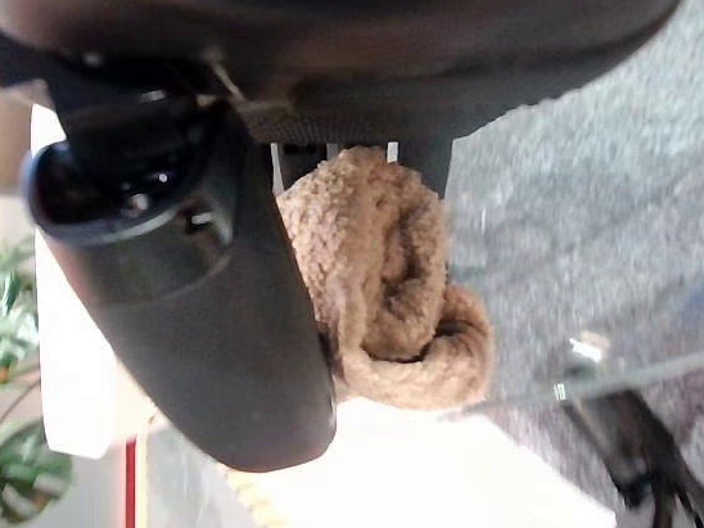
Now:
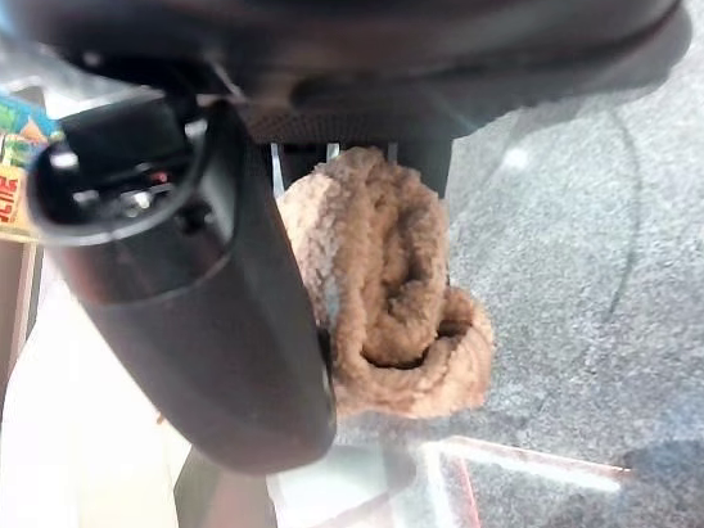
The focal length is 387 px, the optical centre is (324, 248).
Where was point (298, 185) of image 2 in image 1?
moved
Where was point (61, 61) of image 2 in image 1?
moved
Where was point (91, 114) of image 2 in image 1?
moved
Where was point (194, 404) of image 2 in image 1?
on the gripper
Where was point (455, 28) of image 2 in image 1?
on the gripper
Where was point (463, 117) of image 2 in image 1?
on the gripper
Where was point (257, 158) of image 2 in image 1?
on the gripper
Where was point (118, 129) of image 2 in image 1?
on the gripper
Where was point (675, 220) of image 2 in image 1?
out of view
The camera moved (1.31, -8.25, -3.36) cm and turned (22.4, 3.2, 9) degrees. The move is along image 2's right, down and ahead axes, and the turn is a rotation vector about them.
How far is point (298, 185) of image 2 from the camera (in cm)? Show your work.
In image 1: it moved, so can't triangulate
Depth ≈ 9.7 cm
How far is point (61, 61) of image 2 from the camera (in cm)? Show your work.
In image 1: it moved, so can't triangulate
Depth ≈ 4.9 cm
